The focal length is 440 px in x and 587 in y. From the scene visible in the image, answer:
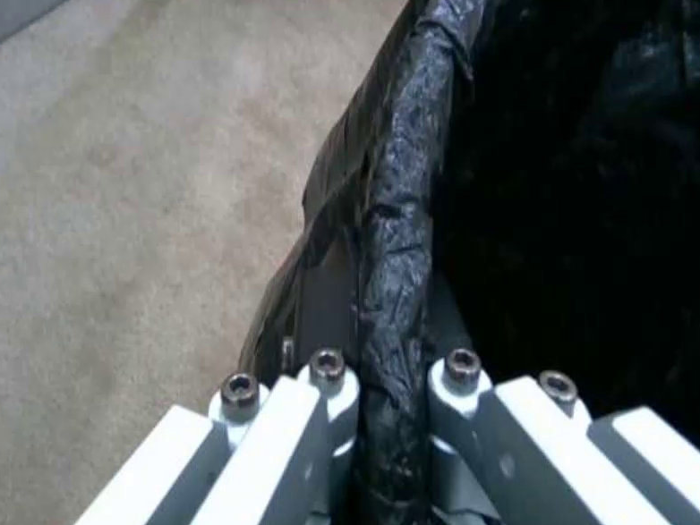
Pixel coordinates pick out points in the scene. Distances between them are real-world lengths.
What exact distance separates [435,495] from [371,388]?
2.3 cm

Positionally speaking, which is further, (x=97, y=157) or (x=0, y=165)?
(x=97, y=157)

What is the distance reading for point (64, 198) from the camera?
50.1 cm

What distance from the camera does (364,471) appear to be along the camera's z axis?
0.291 ft

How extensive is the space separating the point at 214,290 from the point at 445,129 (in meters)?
0.454

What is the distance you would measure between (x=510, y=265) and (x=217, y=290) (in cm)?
37.9

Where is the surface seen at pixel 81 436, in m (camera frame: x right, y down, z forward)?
(-0.244, 0.119, 0.383)

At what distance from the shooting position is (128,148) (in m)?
0.579

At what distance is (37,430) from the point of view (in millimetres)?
370

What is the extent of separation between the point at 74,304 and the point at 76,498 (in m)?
0.154

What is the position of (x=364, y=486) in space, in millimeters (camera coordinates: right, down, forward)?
(3, 34, 89)

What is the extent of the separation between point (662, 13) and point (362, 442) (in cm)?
16.2

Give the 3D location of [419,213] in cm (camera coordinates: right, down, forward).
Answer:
(1.6, -0.9, 10.2)

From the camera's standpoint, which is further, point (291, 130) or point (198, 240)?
point (291, 130)

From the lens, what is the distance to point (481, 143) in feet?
0.609

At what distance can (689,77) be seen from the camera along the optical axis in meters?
0.170

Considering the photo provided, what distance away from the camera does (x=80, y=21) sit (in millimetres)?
674

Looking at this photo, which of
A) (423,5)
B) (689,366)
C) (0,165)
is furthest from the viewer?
(0,165)

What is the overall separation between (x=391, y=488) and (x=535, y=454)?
2.9 centimetres

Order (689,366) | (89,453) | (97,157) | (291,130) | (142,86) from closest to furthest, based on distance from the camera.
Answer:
1. (689,366)
2. (89,453)
3. (97,157)
4. (142,86)
5. (291,130)

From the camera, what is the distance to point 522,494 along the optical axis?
2.89 inches

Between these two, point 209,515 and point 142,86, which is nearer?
point 209,515

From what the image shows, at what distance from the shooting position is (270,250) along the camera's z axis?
590 millimetres
